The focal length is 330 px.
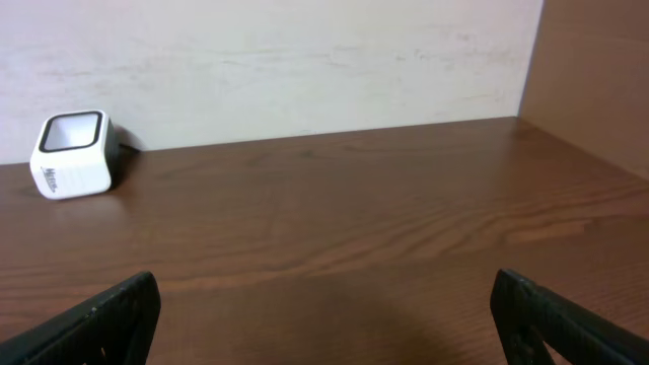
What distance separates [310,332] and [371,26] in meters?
0.475

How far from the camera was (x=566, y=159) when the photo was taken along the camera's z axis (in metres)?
0.503

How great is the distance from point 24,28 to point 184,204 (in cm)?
34.0

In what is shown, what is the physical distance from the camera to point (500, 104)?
0.656 meters

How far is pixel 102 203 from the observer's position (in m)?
0.437

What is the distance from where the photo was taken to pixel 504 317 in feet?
0.299

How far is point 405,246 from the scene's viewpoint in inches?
13.63

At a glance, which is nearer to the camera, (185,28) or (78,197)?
(78,197)

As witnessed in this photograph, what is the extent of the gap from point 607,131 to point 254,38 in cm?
56.2

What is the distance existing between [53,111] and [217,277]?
1.405 feet

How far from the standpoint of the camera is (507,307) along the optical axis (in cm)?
8.9

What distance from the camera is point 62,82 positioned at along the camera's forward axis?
49.6 cm

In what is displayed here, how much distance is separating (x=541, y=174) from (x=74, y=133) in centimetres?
66.7

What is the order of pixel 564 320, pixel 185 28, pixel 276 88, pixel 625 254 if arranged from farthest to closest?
pixel 276 88 > pixel 185 28 > pixel 625 254 > pixel 564 320

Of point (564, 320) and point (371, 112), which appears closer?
point (564, 320)

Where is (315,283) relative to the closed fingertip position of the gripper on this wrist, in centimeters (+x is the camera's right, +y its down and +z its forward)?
(-0.5, 6.1, 21.3)

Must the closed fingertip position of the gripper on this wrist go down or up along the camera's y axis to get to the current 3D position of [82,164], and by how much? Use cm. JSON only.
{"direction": "up", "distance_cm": 5.6}

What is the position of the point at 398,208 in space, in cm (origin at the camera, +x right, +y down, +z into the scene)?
(9.4, 3.4, 40.5)

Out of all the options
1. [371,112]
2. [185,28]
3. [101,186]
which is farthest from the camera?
[371,112]

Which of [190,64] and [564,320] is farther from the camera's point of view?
[190,64]

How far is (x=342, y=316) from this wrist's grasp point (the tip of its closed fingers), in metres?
0.197

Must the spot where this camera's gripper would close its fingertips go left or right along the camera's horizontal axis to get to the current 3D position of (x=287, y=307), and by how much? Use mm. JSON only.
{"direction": "left", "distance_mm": 29}

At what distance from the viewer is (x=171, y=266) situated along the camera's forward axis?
13.13 inches

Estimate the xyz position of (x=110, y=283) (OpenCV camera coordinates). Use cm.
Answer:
(-20.5, 9.9, 31.6)

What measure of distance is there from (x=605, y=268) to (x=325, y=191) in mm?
306

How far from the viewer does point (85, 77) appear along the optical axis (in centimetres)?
49.8

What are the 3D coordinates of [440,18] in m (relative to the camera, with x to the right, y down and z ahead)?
(0.203, -0.277, 0.557)
